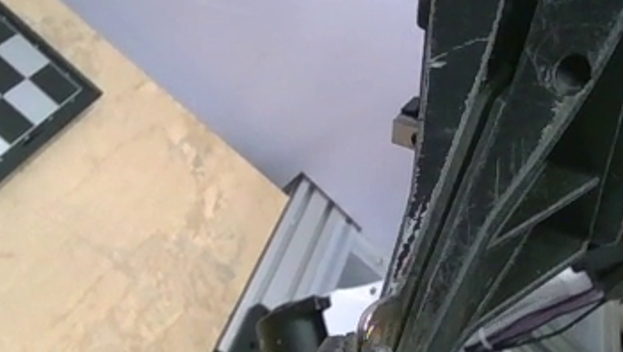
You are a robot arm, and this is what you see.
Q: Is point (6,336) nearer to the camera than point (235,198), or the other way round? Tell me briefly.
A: Point (6,336) is closer.
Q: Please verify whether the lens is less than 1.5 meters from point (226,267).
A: yes
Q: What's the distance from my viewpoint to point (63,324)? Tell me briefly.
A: Point (63,324) sits about 0.628 meters away.
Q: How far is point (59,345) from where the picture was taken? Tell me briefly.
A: It's about 0.614 meters away.
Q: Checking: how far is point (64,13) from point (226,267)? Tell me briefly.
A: Close to 0.306 meters.
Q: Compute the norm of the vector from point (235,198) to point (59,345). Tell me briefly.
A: Around 0.272 meters, point to point.
